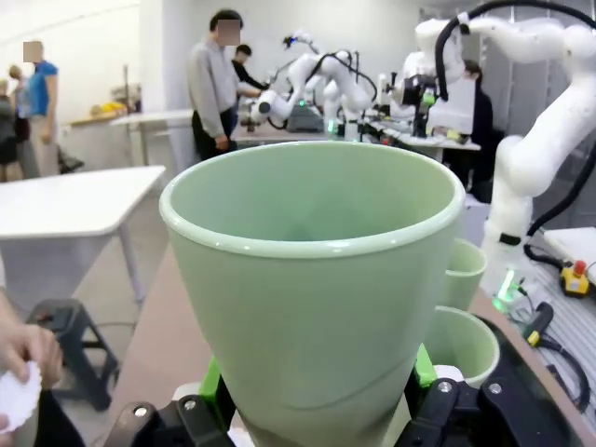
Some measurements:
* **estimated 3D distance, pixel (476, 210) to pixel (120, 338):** 2.17 m.
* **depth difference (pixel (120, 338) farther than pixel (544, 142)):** 0.97 m.
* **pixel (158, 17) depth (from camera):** 2.75 m.
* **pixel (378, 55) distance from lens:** 4.50 m.
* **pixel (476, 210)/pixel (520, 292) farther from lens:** Pixel (476, 210).
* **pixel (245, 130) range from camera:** 2.06 m.
